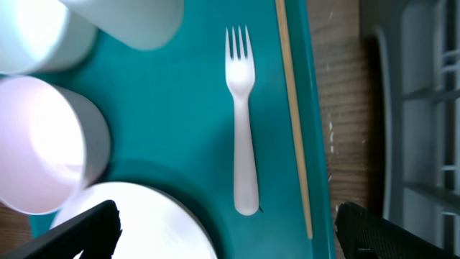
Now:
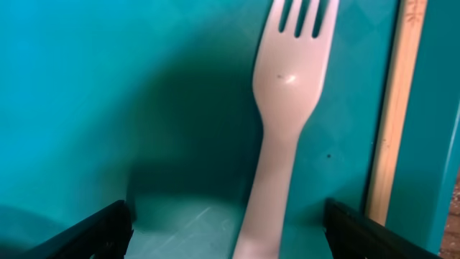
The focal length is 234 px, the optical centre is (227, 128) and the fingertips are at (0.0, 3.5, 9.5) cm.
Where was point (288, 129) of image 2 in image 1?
[243, 98]
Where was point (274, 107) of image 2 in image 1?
[235, 90]
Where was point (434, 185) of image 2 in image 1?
[309, 94]
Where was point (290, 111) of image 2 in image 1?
[242, 90]
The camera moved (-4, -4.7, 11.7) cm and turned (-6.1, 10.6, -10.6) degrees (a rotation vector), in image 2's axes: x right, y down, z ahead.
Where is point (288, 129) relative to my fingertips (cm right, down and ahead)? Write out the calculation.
Match in image 1: (243, 98)
Lens distortion: small
Corrected for the turn = (243, 98) rotated by (6.1, -10.6, 10.6) degrees = (207, 72)
Disparity in x = 207 - 288 = -81 px
Pixels from centre = 207 - 227 = -20 px
Depth = (focal length × move right - pixels from centre × move ahead) / disparity = (234 × (-4) - (-20) × 11.7) / (-81) = (-936 - (-234)) / (-81) = -702 / (-81) = 8.7 cm
Right of the camera = (x - centre x) × depth / focal length = (288 - 227) × 8.7 / 234 = 2.3 cm
Down from the camera = (y - centre y) × depth / focal length = (129 - 128) × 8.7 / 234 = 0.0 cm
Offset = (right, down, depth) - fingertips = (2.3, 0.0, 8.7) - (0.0, 3.5, 9.5) = (2.3, -3.5, -0.8) cm
Between the fingers? no
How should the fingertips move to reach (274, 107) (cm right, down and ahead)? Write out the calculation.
Match in image 1: (235, 90)
Lens distortion: small
Corrected for the turn = (235, 90) rotated by (6.1, -10.6, 10.6) degrees = (201, 62)
Disparity in x = 201 - 274 = -73 px
Pixels from centre = 201 - 227 = -26 px
Depth = (focal length × move right - pixels from centre × move ahead) / disparity = (234 × (-4) - (-26) × 11.7) / (-73) = (-936 - (-304.2)) / (-73) = -631.8 / (-73) = 8.7 cm
Right of the camera = (x - centre x) × depth / focal length = (274 - 227) × 8.7 / 234 = 1.7 cm
Down from the camera = (y - centre y) × depth / focal length = (107 - 128) × 8.7 / 234 = -0.8 cm
Offset = (right, down, depth) - fingertips = (1.7, -0.8, 8.7) - (0.0, 3.5, 9.5) = (1.7, -4.3, -0.8) cm
Between the fingers? no
